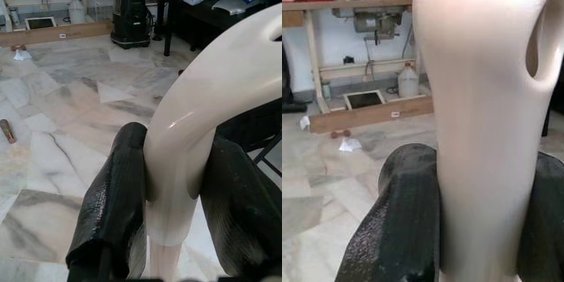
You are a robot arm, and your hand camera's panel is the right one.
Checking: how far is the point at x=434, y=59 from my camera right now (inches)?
Looks like 2.5 inches.
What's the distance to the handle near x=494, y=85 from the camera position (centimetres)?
Around 6.0 centimetres.
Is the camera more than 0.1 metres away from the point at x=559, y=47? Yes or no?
no
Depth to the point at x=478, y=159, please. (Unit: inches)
Its depth is about 2.6 inches.
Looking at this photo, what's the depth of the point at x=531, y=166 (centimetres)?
I'd estimate 7.0 centimetres.
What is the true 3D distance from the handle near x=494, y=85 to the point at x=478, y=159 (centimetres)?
Estimated: 1.4 centimetres.
